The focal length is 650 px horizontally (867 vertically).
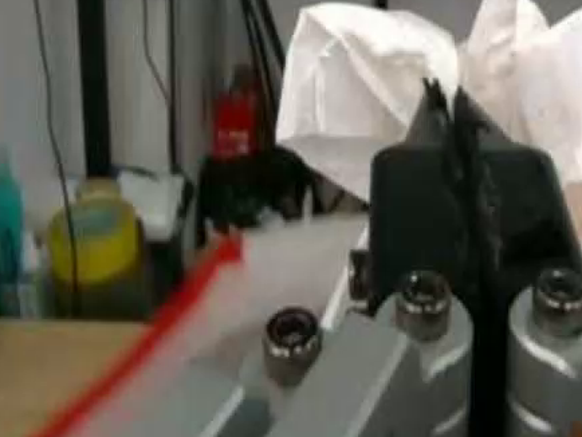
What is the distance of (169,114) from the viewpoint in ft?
6.301

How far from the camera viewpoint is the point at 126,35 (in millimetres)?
1753

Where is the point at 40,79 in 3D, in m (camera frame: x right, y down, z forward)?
(-0.457, -0.196, 1.272)

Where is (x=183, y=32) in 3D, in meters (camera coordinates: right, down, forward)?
(-0.319, -0.418, 1.987)

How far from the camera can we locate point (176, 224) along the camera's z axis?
129.8cm

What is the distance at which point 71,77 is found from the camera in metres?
1.407

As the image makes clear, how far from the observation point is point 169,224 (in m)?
1.261

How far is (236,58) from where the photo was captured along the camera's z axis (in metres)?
2.992

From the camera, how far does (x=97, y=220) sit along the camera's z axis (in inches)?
40.63

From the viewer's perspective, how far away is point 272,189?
242.8 cm

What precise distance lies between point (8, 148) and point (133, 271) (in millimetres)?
309

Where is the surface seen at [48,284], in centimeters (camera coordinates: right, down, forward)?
(-33.7, 6.6, 99.4)

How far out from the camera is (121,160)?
1864mm
